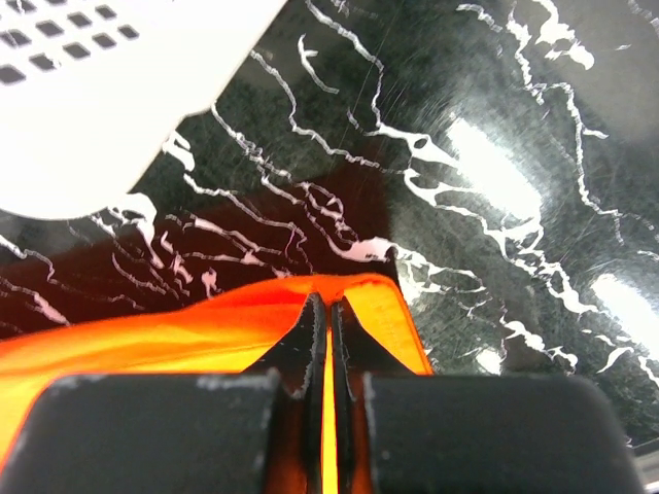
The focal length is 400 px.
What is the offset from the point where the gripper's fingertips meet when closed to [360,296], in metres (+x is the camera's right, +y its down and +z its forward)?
(0.017, 0.006, 0.079)

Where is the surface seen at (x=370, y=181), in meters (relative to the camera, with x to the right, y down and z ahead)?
(0.018, -0.035, 0.203)

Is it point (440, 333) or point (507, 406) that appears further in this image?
point (440, 333)

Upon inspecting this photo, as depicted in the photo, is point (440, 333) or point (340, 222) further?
point (440, 333)

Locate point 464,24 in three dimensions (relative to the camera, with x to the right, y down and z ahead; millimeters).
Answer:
(53, -92, 162)

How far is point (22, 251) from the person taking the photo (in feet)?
0.868

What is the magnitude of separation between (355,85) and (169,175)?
0.111 metres

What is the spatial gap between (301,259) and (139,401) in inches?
7.92

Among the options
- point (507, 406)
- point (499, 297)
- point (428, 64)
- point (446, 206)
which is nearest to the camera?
point (507, 406)

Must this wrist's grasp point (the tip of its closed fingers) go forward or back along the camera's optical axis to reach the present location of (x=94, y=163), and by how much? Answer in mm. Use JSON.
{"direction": "back", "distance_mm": 37}

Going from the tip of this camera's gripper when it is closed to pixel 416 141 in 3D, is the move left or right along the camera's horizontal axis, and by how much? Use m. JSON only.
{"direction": "right", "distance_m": 0.041}

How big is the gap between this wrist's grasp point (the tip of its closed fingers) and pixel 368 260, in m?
0.082

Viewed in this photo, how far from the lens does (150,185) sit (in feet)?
0.734

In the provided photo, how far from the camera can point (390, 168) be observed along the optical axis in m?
0.197

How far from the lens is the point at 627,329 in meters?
0.224

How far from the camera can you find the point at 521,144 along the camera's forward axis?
18.2 centimetres

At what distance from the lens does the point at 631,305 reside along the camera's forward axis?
0.216 metres

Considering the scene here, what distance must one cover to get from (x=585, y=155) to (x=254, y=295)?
18.9 cm

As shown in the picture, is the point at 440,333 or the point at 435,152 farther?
the point at 440,333

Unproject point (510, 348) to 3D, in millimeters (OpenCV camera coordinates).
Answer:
(107, 59, 243)

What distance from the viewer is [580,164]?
0.183 metres

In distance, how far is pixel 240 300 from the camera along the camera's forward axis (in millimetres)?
250

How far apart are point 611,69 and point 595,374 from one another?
0.176m

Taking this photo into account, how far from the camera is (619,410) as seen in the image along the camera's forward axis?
10.06 inches

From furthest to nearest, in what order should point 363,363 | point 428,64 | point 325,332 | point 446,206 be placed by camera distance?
1. point 446,206
2. point 428,64
3. point 325,332
4. point 363,363

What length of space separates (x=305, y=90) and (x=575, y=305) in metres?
0.183

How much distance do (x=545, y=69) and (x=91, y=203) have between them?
176mm
